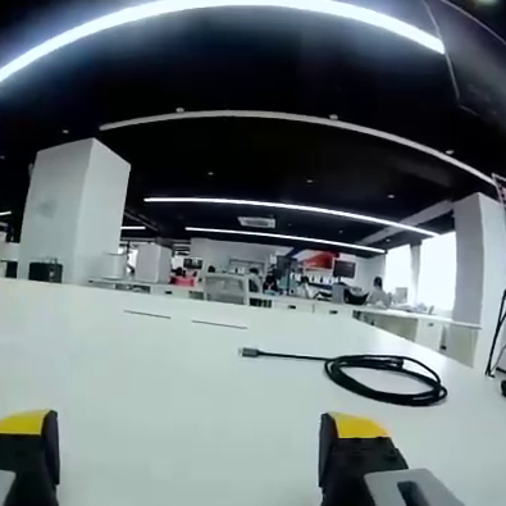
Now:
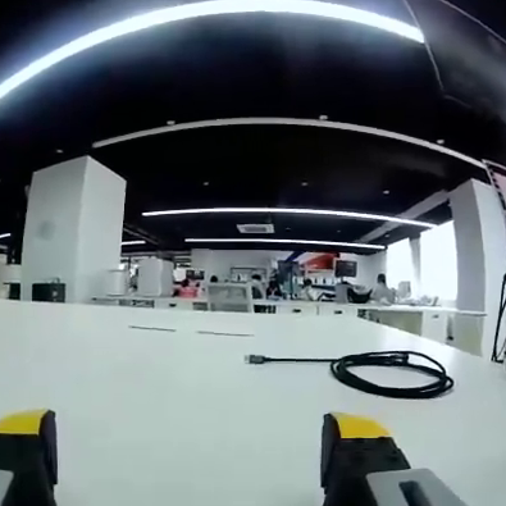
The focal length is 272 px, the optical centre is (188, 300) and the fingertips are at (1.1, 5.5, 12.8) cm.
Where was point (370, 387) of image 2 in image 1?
[364, 390]
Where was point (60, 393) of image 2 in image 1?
[58, 378]
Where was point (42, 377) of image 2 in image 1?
[40, 361]
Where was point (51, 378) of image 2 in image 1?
[49, 362]
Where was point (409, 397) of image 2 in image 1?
[402, 404]
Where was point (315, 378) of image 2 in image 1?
[309, 376]
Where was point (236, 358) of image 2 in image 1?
[231, 350]
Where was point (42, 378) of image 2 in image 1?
[40, 362]
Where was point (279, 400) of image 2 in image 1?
[271, 395]
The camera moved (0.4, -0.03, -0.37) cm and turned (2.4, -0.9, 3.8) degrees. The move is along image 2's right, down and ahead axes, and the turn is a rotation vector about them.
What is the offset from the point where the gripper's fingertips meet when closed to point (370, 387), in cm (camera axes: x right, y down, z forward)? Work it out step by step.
In image 1: (364, 390)
Lens distortion: too large to triangulate
Depth by eye ≈ 21.4 cm
Right of the camera ≈ 18.1 cm
Down from the camera ≈ 8.7 cm
Offset = (right, down, depth) - fingertips = (18.1, 8.7, 21.4) - (1.1, 5.5, 12.8) = (17.0, 3.2, 8.6) cm
Between the fingers? no
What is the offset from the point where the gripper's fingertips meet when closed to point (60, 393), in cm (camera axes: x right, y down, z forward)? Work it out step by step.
In image 1: (58, 378)
Lens distortion: too large to triangulate
Depth by eye ≈ 21.8 cm
Right of the camera ≈ -11.7 cm
Down from the camera ≈ 8.6 cm
Offset = (right, down, depth) - fingertips = (-11.7, 8.6, 21.8) - (1.1, 5.5, 12.8) = (-12.8, 3.1, 9.0) cm
Between the fingers? no
